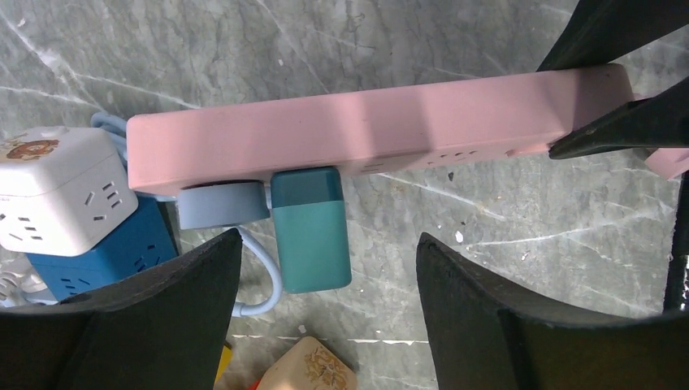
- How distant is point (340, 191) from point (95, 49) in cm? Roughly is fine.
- around 25 cm
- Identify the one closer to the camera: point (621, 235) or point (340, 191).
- point (340, 191)
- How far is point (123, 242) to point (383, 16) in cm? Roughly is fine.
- around 22 cm
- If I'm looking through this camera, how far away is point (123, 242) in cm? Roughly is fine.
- around 23 cm
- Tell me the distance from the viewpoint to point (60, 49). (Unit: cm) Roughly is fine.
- around 26 cm
